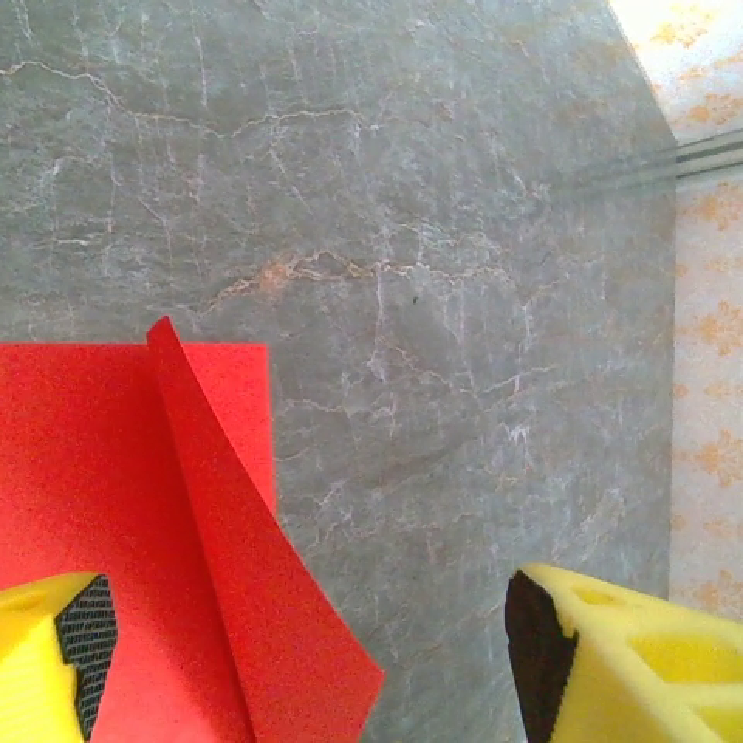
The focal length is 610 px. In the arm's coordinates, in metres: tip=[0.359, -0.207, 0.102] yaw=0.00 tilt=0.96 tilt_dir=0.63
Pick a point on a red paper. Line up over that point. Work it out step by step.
Red paper: at (89, 486)
Spot straight below the gripper: (43, 526)
Error right in the picture ≈ 0.012 m
Error up in the picture ≈ 0.008 m
Picture right, in the arm's axes = (cos(yaw), sin(yaw)) = (cos(0.00), sin(0.00)) = (1.000, 0.000)
Picture up, in the arm's axes = (-sin(yaw), cos(yaw)) = (0.000, 1.000)
Move = error right × picture right + error up × picture up = 0.012 × (1.000, 0.000) + 0.008 × (0.000, 1.000) = (0.012, 0.008) m
New position = tip + move = (0.359, -0.207) + (0.012, 0.008) = (0.371, -0.199) m
Length of the move = √(0.012² + 0.008²) = 0.014 m
Already lined up (within 0.02 m)? 0.014 < 0.02, so yes
